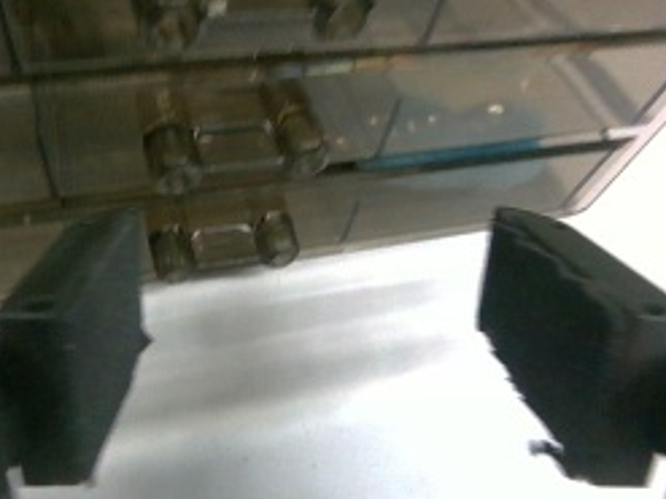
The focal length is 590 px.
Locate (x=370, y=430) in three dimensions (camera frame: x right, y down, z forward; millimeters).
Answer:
(9, 43, 145)

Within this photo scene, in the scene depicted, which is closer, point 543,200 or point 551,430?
point 551,430

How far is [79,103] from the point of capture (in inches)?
3.79

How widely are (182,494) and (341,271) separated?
0.234 ft

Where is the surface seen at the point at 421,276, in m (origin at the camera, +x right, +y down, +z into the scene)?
(0.025, 0.008, 0.172)

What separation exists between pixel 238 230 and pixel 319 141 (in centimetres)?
3.8

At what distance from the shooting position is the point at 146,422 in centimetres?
13.3

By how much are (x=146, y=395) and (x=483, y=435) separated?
0.272 ft

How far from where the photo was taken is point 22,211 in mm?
114

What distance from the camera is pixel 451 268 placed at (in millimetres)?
176

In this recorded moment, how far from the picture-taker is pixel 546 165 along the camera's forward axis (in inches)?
6.52

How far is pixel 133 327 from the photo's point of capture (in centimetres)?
8.9

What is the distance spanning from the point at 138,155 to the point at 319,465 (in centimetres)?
8.1

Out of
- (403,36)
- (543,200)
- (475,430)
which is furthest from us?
(543,200)

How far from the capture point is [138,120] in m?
0.10

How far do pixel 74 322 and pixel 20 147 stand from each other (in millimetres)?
52

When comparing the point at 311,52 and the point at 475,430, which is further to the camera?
the point at 475,430

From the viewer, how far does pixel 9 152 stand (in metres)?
0.10

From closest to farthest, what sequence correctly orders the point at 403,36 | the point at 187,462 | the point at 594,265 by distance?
the point at 594,265 < the point at 403,36 < the point at 187,462

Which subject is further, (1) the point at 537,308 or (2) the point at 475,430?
(2) the point at 475,430

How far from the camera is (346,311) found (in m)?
0.16

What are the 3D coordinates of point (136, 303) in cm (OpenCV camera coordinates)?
(-3.1, 0.9, 9.1)

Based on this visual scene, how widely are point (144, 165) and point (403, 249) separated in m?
0.09
